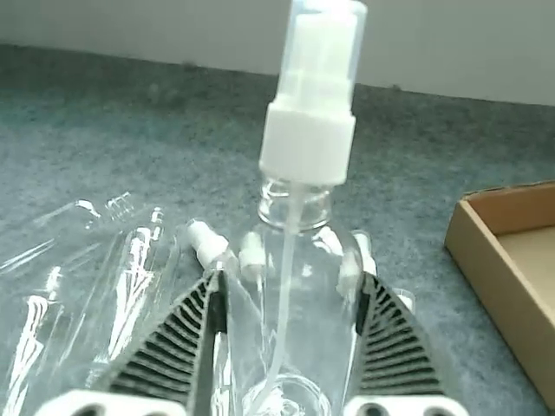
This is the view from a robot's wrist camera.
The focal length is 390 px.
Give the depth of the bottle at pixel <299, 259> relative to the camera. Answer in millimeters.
100 millimeters
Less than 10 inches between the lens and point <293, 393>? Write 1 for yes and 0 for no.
1
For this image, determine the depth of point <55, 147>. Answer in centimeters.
35.8 centimeters
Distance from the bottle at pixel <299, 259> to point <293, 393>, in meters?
0.043 meters
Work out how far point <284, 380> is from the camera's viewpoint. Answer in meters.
0.112 meters
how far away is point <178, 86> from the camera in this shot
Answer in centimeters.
44.3 centimeters
